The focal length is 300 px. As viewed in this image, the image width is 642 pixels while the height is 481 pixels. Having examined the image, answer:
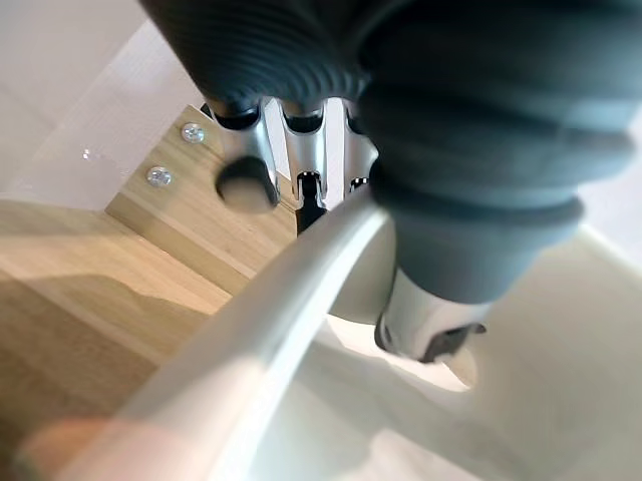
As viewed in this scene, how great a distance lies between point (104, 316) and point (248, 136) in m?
0.076

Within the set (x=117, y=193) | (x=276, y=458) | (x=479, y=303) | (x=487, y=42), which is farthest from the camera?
(x=117, y=193)

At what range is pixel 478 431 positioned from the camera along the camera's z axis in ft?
0.383

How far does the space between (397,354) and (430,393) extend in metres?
0.041

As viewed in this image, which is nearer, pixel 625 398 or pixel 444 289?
pixel 444 289

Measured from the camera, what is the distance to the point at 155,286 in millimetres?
92

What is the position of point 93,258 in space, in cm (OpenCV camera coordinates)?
(-6.4, 0.3, 8.1)

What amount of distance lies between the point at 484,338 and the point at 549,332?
0.081ft

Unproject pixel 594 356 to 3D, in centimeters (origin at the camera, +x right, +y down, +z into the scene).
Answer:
(10.4, 4.3, 11.9)

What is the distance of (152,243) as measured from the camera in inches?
5.11

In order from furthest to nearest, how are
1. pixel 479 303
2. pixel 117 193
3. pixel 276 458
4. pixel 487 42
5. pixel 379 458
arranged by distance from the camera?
pixel 117 193, pixel 379 458, pixel 276 458, pixel 479 303, pixel 487 42

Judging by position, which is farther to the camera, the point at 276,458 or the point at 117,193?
the point at 117,193

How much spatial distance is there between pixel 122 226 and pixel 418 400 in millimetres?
134

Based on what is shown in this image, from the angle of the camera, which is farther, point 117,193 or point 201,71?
point 117,193

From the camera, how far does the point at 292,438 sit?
0.301 ft

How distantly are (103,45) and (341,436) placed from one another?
0.210 m

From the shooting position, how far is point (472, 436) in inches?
4.60

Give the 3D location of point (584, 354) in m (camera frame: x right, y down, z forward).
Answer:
(0.101, 0.042, 0.120)

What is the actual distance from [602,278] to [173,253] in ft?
0.555

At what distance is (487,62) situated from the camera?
43 millimetres

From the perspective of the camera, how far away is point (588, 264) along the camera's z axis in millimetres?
111

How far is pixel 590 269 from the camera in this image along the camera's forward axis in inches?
4.36

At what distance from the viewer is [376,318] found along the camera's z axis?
0.094 m
